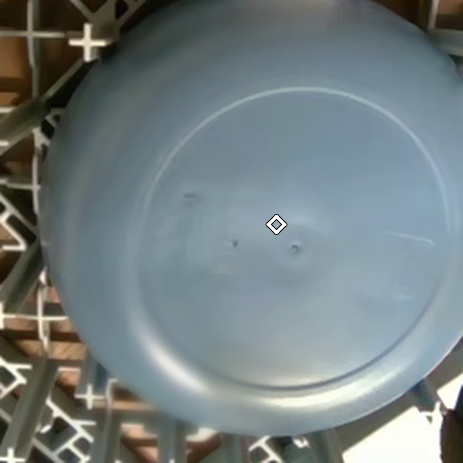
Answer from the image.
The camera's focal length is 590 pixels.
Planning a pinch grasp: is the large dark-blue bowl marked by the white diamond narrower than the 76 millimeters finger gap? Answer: nope
